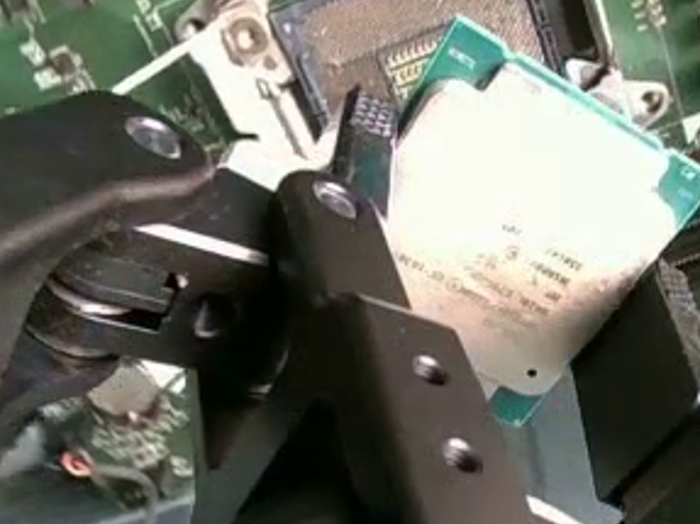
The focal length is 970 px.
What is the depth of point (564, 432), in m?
0.255
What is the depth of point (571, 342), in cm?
15.9
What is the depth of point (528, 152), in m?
0.140
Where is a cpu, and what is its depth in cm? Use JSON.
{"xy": [547, 213], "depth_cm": 14.5}
